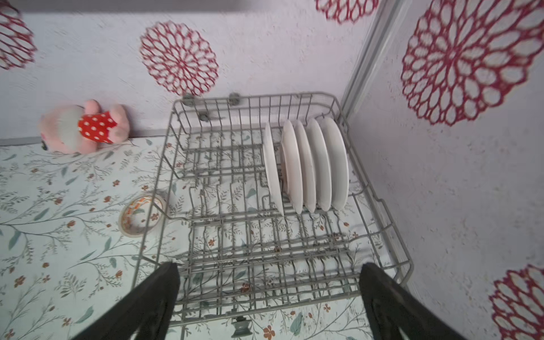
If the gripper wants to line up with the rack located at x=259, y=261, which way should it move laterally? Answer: left
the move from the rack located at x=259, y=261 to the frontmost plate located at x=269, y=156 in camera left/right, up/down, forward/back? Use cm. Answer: right by 1.9cm, then up by 18.8cm, then back by 4.9cm
